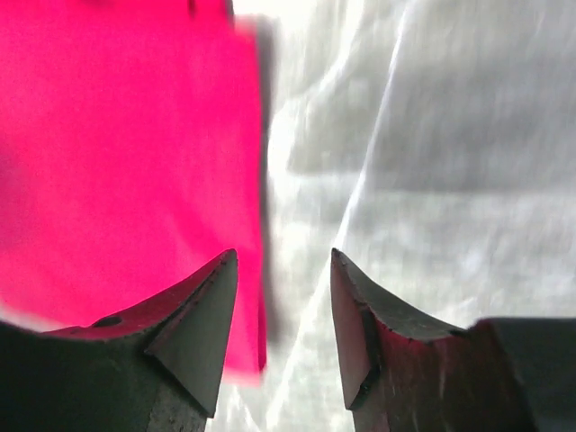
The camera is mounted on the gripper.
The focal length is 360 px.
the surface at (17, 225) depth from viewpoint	242 millimetres
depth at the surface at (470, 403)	37 millimetres
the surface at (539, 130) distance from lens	144 millimetres
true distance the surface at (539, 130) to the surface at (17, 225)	311 millimetres
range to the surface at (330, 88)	154 millimetres
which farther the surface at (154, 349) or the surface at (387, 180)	The surface at (387, 180)
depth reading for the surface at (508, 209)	165 millimetres
